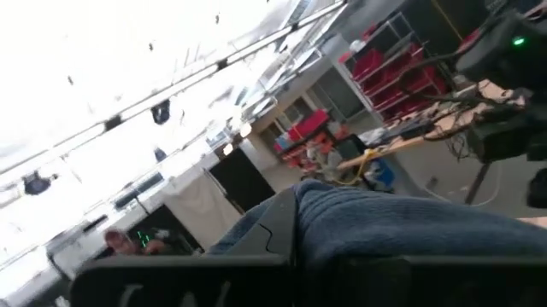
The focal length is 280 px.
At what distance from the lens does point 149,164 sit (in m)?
4.110

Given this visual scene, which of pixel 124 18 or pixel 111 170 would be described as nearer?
pixel 124 18

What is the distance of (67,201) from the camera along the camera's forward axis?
11.303ft

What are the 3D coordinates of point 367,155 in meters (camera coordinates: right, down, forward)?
(0.824, -0.003, 2.496)

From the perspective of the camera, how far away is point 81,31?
91.37 inches

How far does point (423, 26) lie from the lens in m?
4.320

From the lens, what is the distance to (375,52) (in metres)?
4.900

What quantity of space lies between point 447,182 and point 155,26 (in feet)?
11.206

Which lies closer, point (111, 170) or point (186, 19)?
point (186, 19)

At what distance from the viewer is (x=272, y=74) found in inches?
206.17

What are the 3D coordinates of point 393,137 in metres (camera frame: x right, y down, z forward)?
(1.033, -0.161, 2.418)

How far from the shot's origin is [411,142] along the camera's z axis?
2084mm

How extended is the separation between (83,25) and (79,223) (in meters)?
2.402

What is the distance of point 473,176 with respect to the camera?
260.0 centimetres

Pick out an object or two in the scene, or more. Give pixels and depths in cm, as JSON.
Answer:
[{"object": "red bins", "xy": [378, 60], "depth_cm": 492.0}]

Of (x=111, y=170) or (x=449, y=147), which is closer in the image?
(x=449, y=147)

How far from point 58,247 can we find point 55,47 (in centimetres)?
234.0

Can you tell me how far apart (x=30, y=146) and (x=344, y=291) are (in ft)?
12.470
